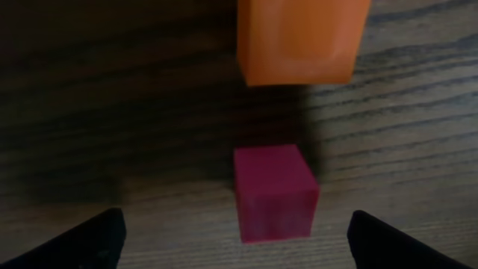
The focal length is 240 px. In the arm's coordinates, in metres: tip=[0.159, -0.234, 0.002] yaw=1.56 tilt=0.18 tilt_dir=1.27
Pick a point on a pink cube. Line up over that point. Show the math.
Pink cube: at (275, 191)
Spot straight below the gripper: (230, 196)
Error right in the picture: about 0.013 m
Error up in the picture: about 0.025 m
Picture right, in the arm's axes = (cos(yaw), sin(yaw)) = (cos(1.56), sin(1.56)) = (0.011, 1.000)
Picture up, in the arm's axes = (-sin(yaw), cos(yaw)) = (-1.000, 0.011)
Move = error right * picture right + error up * picture up = 0.013 * (0.011, 1.000) + 0.025 * (-1.000, 0.011) = (-0.025, 0.013) m
New position = tip + move = (0.159, -0.234) + (-0.025, 0.013) = (0.134, -0.221) m
Distance to move = sqrt((-0.025)^2 + 0.013^2) = 0.028 m
Lined up before the move (within 0.02 m)? 0.028 >= 0.02, so no
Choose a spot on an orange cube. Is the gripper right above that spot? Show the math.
Orange cube: at (302, 40)
Spot straight below the gripper: (230, 196)
Error right in the picture: about 0.014 m
Error up in the picture: about 0.070 m
Picture right, in the arm's axes = (cos(yaw), sin(yaw)) = (cos(1.56), sin(1.56)) = (0.011, 1.000)
Picture up, in the arm's axes = (-sin(yaw), cos(yaw)) = (-1.000, 0.011)
Move = error right * picture right + error up * picture up = 0.014 * (0.011, 1.000) + 0.070 * (-1.000, 0.011) = (-0.070, 0.015) m
New position = tip + move = (0.159, -0.234) + (-0.070, 0.015) = (0.089, -0.219) m
Distance to move = sqrt((-0.070)^2 + 0.015^2) = 0.072 m
Lined up (within 0.02 m)? 0.072 >= 0.02, so no
